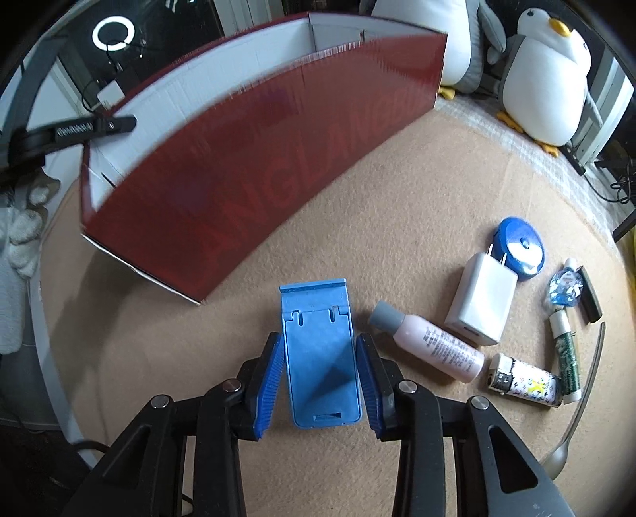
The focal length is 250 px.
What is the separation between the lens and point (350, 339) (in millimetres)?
117

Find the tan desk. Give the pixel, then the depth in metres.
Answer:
(397, 207), 0.169 metres

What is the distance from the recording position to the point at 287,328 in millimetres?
119

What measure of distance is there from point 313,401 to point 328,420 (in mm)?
12

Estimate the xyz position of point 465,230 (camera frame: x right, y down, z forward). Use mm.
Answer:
(109, -34, 158)

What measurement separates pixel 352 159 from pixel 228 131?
11.7 centimetres

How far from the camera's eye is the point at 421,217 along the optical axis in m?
0.165

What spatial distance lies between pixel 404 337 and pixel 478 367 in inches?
1.87

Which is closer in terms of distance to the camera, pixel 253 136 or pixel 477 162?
pixel 253 136

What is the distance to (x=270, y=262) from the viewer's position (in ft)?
0.534

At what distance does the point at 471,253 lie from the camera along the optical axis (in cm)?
15.1

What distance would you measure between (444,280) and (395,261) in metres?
0.036

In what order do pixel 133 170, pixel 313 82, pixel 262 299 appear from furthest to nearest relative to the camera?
pixel 262 299
pixel 313 82
pixel 133 170

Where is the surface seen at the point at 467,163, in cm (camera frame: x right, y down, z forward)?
(13.8, -10.5, 18.1)

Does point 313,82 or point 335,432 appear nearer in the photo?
point 313,82

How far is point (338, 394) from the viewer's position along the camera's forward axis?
0.357 feet

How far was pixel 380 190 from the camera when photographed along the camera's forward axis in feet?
0.577

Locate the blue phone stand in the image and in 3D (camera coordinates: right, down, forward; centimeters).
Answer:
[320,353], at (0.0, 3.8, 11.5)

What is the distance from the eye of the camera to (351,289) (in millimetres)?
151
